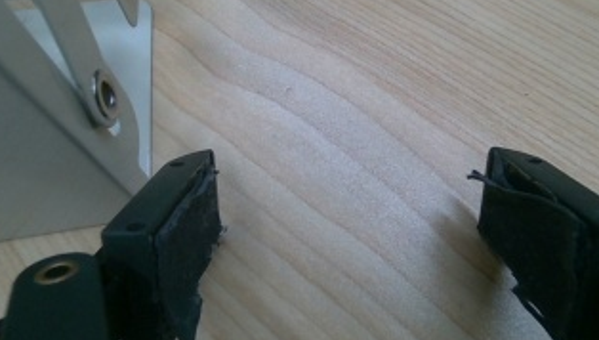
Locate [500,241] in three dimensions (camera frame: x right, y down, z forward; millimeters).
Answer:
(43, 15, 87)

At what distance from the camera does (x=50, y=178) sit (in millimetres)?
88

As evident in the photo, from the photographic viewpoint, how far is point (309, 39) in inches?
5.35

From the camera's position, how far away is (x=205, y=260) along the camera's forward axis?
87mm

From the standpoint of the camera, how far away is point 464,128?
119mm

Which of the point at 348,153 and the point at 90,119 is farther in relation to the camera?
the point at 348,153

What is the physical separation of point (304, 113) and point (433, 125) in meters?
0.038

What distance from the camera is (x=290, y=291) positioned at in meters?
0.100

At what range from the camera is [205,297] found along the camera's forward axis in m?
0.100

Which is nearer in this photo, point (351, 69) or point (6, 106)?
point (6, 106)

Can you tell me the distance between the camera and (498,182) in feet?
0.278

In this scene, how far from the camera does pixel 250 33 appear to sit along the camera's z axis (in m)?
0.138

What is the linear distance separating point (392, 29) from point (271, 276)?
0.089m

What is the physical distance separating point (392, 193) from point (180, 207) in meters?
0.059

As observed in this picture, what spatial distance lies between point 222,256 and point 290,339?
2.5cm

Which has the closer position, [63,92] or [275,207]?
[63,92]

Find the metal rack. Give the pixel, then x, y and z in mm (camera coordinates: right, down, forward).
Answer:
[18, 88], at (-43, -13, 64)

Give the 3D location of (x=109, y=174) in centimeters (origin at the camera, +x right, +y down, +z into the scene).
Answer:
(-4.1, 0.1, 9.1)
